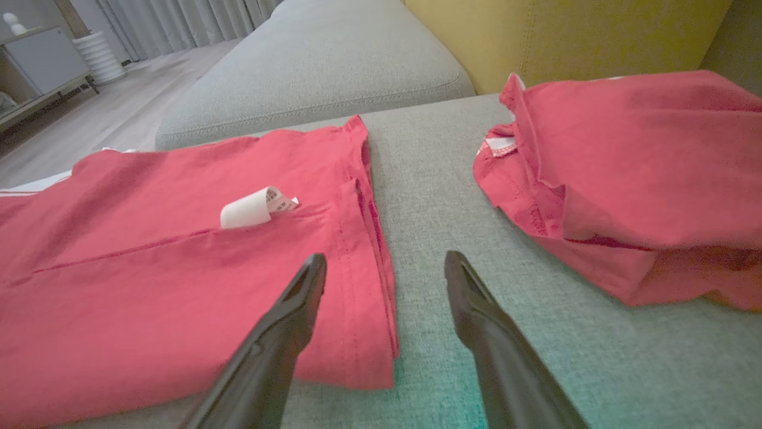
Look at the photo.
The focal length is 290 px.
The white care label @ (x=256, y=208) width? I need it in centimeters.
1.6 centimeters

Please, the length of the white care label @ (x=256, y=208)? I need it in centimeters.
3.6 centimeters

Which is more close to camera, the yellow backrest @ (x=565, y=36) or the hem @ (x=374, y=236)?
the hem

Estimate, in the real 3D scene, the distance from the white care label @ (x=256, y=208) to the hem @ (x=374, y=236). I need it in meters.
0.064 meters

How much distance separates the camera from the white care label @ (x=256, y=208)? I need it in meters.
0.153 meters

